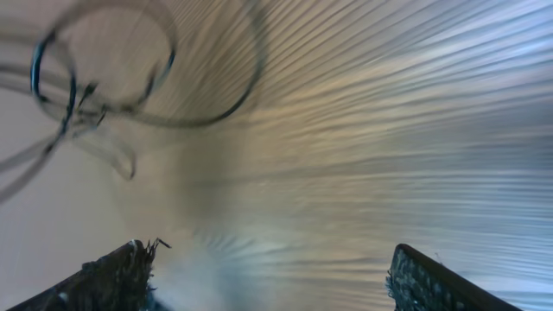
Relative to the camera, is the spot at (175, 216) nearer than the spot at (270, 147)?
Nope
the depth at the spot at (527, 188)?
164 mm
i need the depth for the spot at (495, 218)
179 mm
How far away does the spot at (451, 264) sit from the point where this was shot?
206 mm
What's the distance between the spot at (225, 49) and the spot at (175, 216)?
376 mm
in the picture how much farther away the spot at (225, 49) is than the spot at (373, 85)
111 mm
